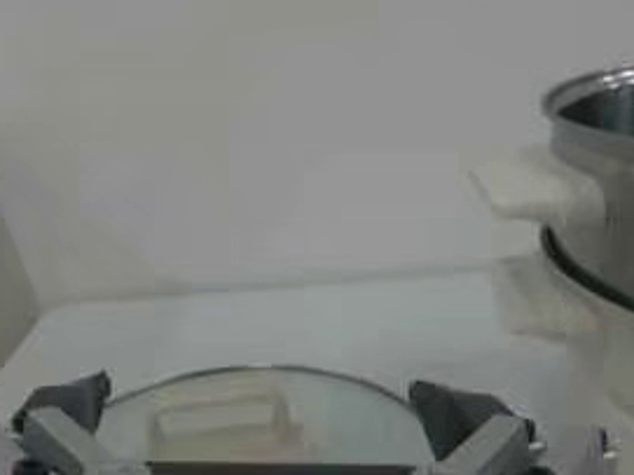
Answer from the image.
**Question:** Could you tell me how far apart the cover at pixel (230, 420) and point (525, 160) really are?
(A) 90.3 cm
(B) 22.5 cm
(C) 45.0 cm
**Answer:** B

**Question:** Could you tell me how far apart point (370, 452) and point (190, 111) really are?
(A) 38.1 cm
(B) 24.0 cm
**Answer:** A

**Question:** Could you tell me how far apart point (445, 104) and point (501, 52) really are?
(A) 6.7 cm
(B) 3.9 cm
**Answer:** A

